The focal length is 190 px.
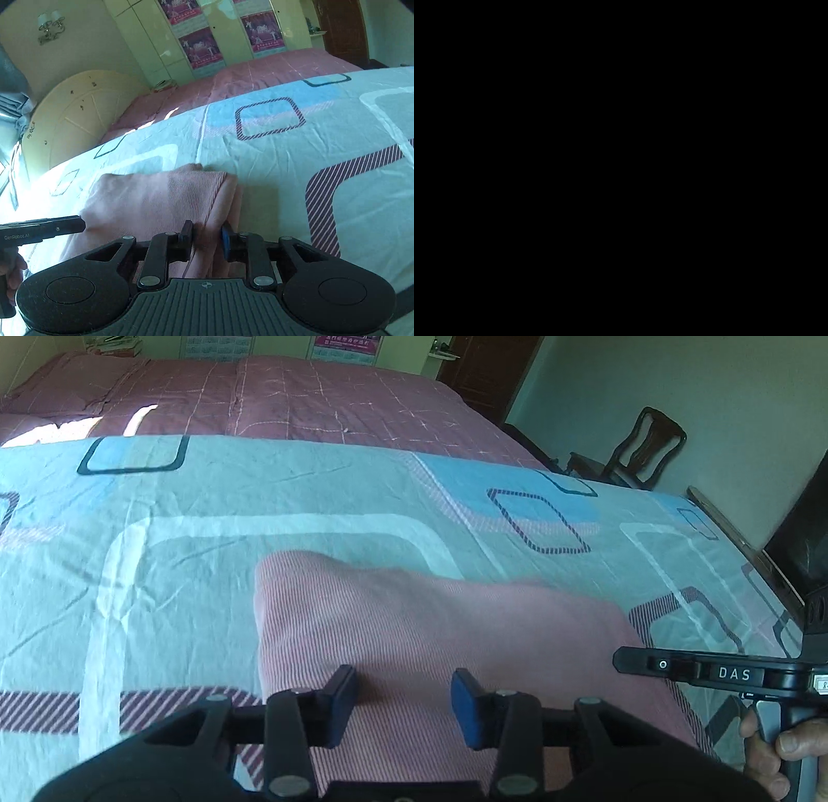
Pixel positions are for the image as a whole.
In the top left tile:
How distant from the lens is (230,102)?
377 millimetres

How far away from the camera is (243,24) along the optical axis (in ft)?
5.262

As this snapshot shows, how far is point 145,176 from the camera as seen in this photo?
0.245 meters

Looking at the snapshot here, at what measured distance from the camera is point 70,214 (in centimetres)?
34.0

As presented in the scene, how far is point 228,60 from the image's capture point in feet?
6.404

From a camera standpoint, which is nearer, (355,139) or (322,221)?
(322,221)

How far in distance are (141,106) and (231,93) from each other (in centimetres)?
103.6

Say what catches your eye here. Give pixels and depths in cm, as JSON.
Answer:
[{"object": "cream headboard", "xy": [72, 121], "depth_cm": 114.7}]

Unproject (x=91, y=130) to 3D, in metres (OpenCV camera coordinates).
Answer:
(-0.925, -0.392, 1.322)

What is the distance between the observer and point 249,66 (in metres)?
1.311

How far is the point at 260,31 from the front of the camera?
5.361 feet

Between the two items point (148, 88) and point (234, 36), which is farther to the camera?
point (148, 88)

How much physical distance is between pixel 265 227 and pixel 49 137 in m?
1.391

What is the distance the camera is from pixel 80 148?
3.934 ft

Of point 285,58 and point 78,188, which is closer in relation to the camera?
point 78,188

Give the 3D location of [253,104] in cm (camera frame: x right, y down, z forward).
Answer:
(8.5, -13.7, 33.2)

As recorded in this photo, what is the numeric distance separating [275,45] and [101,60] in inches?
74.86

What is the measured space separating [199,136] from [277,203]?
189 millimetres
